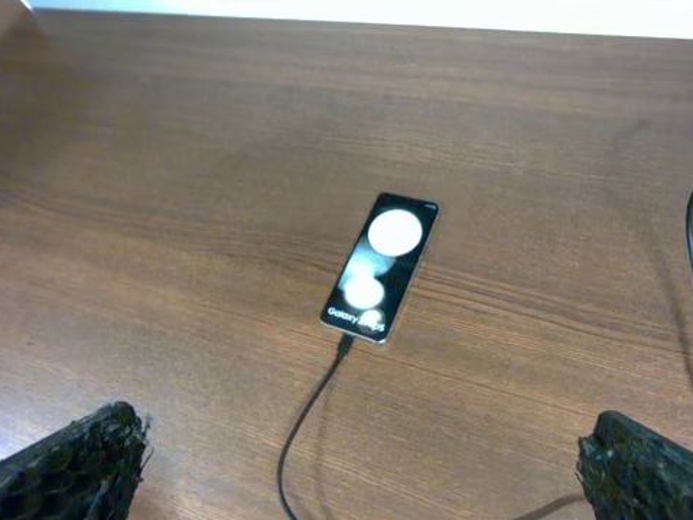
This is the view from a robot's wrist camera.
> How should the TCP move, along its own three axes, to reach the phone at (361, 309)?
It's 0.9 centimetres left, 16.5 centimetres down and 32.5 centimetres forward.
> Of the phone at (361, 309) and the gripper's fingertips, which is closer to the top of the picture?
The phone at (361, 309) is closer to the top edge than the gripper's fingertips.
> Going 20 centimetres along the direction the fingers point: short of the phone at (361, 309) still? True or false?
True.
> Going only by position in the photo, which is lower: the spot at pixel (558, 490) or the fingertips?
In the photo, the spot at pixel (558, 490) appears lower than the fingertips.
